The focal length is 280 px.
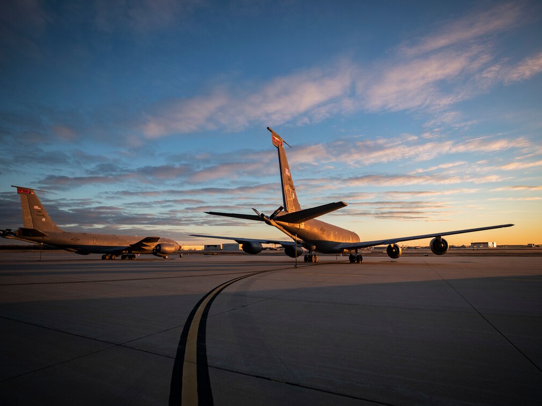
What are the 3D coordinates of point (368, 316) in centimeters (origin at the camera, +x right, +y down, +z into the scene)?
(200, 234, 580)

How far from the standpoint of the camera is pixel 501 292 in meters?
8.85

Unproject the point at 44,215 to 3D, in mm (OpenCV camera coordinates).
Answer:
(-25545, 1504, 31910)

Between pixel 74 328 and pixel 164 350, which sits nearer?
pixel 164 350

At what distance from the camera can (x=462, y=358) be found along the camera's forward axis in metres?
3.60

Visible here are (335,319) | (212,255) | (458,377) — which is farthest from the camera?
(212,255)

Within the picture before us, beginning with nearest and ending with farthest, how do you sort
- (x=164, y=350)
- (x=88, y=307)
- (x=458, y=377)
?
1. (x=458, y=377)
2. (x=164, y=350)
3. (x=88, y=307)

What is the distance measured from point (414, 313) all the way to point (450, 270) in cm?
1482

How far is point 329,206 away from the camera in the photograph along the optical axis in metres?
16.6

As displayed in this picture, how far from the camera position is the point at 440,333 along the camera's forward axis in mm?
4633

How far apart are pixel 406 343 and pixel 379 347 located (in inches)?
18.5

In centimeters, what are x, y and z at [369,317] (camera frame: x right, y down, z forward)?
(198, 233, 571)

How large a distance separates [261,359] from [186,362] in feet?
2.99

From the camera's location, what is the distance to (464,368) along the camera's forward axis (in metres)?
3.31

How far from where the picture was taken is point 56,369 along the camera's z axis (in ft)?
10.8

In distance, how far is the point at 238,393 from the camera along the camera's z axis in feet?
9.02

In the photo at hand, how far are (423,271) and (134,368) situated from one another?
18.0 m

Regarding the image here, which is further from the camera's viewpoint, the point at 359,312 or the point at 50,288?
the point at 50,288

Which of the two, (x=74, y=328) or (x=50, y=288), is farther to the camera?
(x=50, y=288)

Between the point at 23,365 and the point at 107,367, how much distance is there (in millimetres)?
1048

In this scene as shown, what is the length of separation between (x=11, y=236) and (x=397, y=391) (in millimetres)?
38883

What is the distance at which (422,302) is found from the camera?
286 inches

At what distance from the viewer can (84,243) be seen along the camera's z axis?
32.8m
